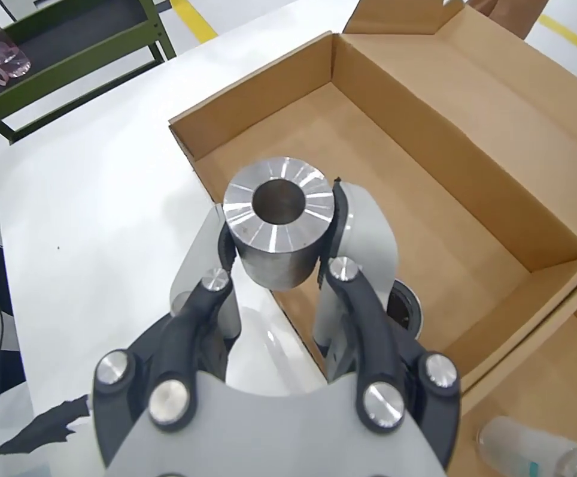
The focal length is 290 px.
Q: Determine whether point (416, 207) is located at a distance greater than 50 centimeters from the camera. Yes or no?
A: no
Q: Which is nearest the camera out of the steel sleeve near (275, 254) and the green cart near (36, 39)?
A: the steel sleeve
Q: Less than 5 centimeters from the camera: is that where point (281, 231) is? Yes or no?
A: no
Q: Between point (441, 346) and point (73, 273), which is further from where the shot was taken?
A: point (73, 273)
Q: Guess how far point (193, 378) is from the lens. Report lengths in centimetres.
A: 6.6 centimeters
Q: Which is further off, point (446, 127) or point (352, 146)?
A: point (352, 146)
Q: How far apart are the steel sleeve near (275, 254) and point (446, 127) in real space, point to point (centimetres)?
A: 23.1 centimeters
